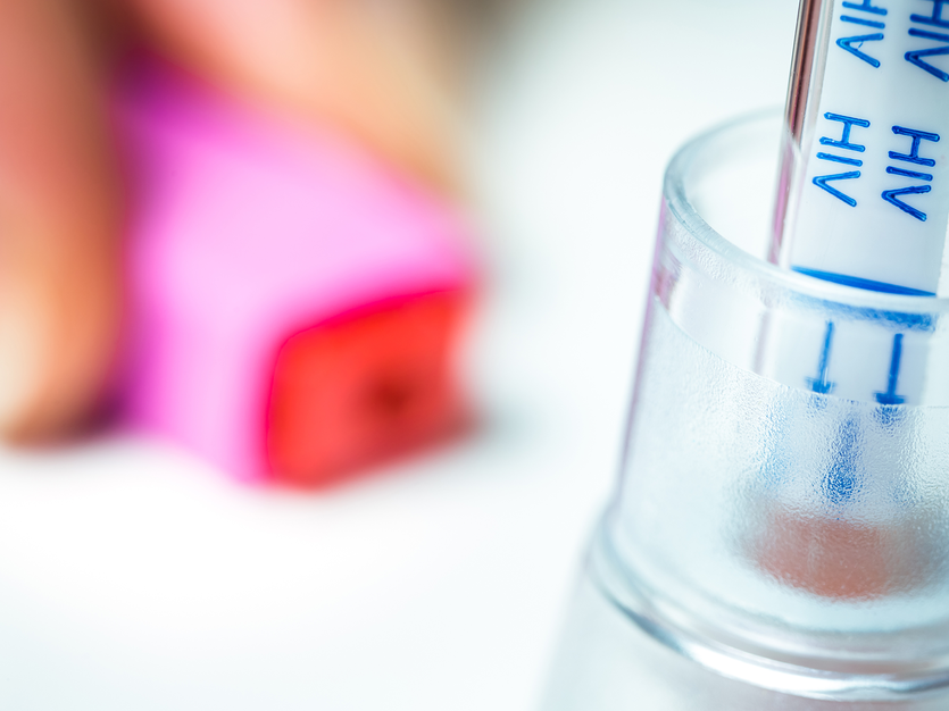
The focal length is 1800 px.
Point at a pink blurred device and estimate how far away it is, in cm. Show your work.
Location: (282, 292)
Edge pixels: (135, 74), (394, 452)
Size in pixels = √((394 - 135)² + (452 - 74)²) = 458 px
Real size ≈ 2.3 cm
Distance = focal length × real size / size in pixels = 1800 × 2.3 / 458 = 9.0 cm
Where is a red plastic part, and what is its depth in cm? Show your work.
Location: (364, 387)
Edge pixels: (268, 460), (466, 306)
Size in pixels = √((466 - 268)² + (460 - 306)²) = 251 px
Real size ≈ 1.2 cm
Distance = focal length × real size / size in pixels = 1800 × 1.2 / 251 = 8.6 cm
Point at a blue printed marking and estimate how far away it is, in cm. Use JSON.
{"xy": [865, 285], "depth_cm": 6.1}
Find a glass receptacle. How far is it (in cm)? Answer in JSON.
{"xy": [834, 467], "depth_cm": 6.1}
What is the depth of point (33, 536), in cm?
8.2
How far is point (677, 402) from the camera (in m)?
0.06
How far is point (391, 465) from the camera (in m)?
0.09
